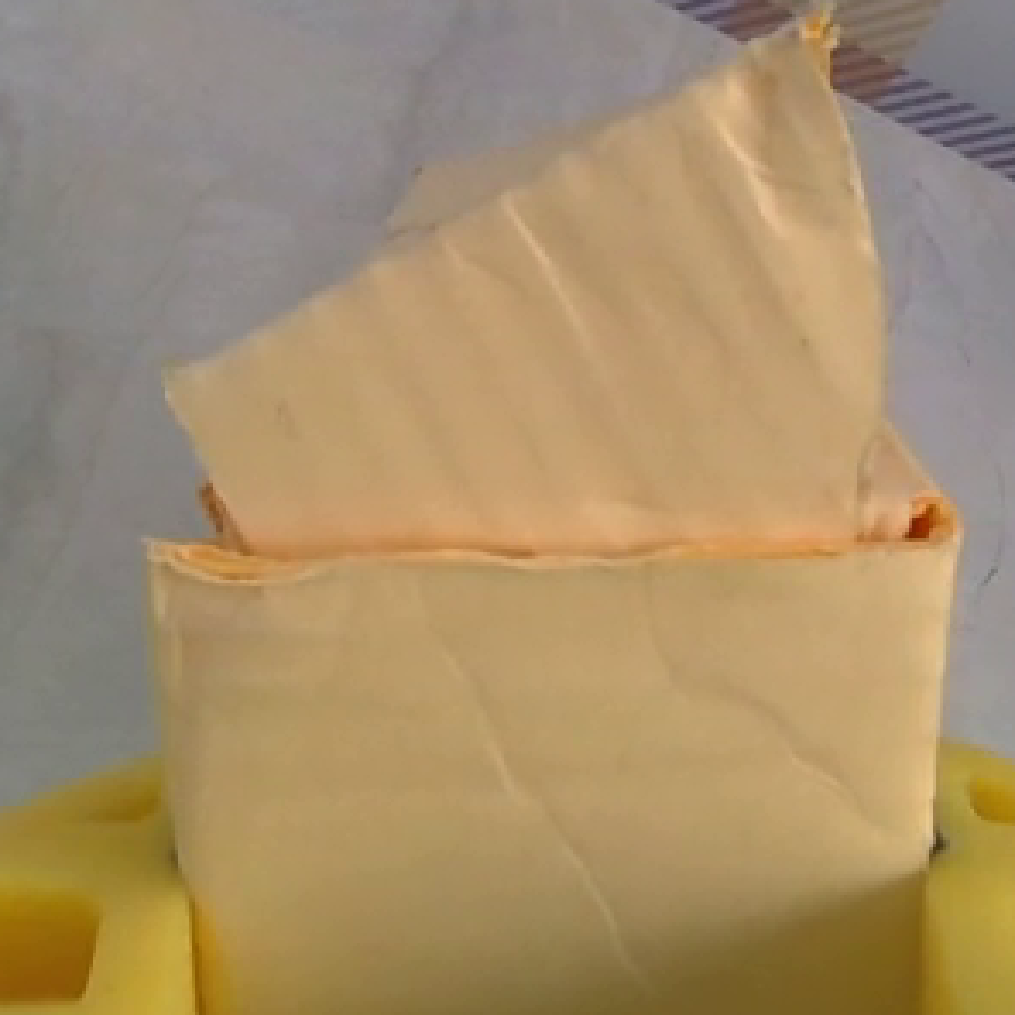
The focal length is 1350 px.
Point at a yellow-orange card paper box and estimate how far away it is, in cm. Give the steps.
Location: (553, 646)
Endpoints: (152, 577), (951, 577)
Size in pixels = 951 − 152 = 799 px
True size ≈ 3.8 cm
Depth = focal length × true size / size in pixels = 1350 × 3.8 / 799 = 6.4 cm
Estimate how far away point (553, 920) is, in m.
0.07
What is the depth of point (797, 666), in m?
0.07
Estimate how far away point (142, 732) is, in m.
0.30
